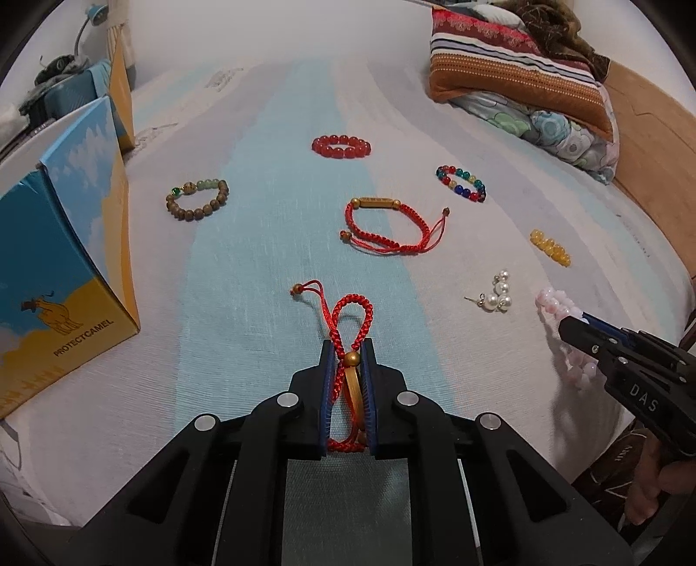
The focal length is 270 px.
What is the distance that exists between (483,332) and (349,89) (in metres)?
0.728

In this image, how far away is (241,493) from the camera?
0.135 feet

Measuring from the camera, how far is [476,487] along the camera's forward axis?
5.2 cm

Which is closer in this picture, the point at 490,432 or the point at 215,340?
the point at 490,432

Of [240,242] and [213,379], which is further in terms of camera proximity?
[240,242]

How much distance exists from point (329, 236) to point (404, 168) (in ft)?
0.509

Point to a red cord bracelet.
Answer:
(351,325)

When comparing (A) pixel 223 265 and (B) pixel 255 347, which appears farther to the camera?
(A) pixel 223 265

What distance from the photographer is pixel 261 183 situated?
0.736 feet

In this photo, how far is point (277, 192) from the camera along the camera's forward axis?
218 millimetres

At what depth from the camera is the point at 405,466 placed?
0.339 ft

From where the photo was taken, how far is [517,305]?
0.171m

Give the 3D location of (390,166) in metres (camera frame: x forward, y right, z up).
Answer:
(0.277, 0.050, 0.134)

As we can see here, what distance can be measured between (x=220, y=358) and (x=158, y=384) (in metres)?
0.040

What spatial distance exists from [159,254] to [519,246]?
0.309m

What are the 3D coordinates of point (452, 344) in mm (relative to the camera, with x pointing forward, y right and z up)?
(147, 63, -34)

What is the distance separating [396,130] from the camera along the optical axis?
38.9 cm

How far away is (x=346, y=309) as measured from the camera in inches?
6.03
